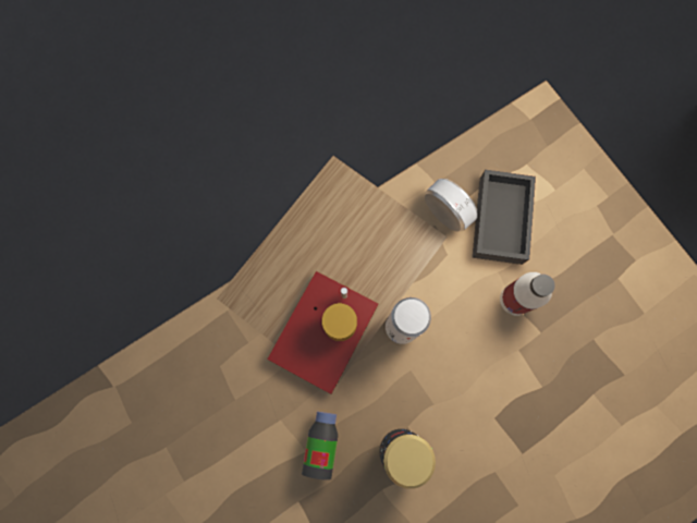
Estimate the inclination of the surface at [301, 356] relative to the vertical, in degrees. About 90°
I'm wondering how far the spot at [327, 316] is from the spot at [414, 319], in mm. About 132 millimetres
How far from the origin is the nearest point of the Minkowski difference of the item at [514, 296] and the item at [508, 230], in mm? About 32 millimetres
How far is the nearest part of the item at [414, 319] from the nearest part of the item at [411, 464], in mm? About 125 millimetres
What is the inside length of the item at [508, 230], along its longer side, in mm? About 122 millimetres
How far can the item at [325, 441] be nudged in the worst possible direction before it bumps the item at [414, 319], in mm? About 139 millimetres
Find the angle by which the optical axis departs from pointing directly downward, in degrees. About 12°
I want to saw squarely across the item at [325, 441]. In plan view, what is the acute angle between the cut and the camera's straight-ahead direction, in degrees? About 81°
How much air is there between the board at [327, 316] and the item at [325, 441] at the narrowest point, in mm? About 27 millimetres
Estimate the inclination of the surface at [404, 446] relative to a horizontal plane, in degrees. About 1°
